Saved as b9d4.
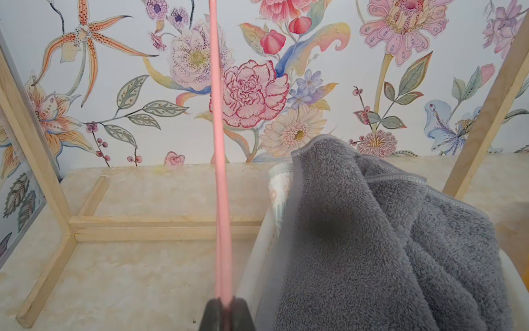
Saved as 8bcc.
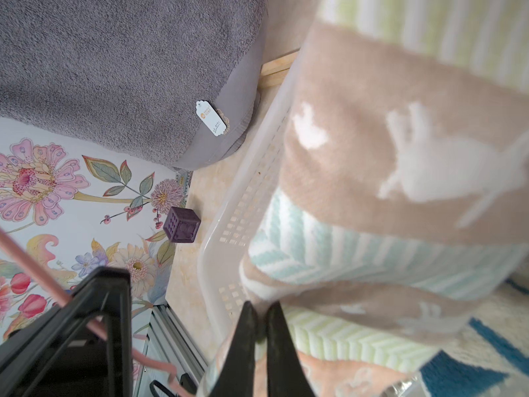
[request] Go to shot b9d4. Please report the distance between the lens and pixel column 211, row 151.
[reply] 61 centimetres
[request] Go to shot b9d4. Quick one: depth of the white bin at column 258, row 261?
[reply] 31 centimetres
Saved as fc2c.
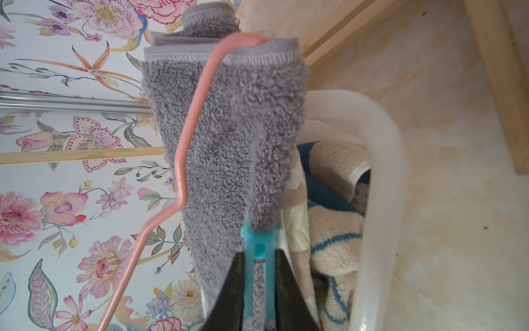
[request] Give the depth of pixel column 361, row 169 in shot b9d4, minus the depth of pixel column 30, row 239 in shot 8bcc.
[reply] -8 centimetres
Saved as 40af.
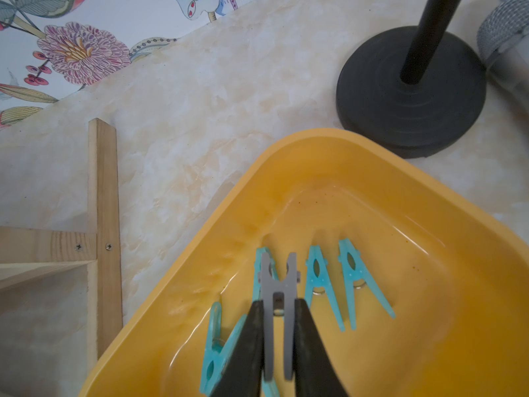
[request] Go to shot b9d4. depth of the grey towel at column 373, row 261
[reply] 25 centimetres
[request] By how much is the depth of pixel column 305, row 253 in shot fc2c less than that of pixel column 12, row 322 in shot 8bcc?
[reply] 31 centimetres
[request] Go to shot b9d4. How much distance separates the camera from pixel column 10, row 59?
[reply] 44 centimetres
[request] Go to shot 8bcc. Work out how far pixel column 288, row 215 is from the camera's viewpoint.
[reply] 6 centimetres
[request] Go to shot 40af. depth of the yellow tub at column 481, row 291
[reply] 12 centimetres
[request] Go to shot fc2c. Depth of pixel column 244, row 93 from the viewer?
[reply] 8 centimetres
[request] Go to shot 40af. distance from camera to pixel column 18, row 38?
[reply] 24 centimetres
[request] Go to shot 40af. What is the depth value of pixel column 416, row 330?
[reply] 15 centimetres
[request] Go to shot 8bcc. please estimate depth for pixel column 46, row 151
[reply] 42 centimetres
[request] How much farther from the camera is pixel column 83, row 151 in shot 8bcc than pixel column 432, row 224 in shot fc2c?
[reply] 31 centimetres
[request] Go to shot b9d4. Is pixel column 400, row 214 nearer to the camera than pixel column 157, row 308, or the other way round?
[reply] pixel column 400, row 214
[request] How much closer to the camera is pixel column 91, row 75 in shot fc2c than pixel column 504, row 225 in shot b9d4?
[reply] 8 centimetres
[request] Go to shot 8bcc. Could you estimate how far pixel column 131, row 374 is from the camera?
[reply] 11 centimetres
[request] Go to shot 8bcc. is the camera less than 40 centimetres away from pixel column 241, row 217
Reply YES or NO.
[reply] YES
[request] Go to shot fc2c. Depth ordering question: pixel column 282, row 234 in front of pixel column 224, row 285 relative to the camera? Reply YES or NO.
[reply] NO
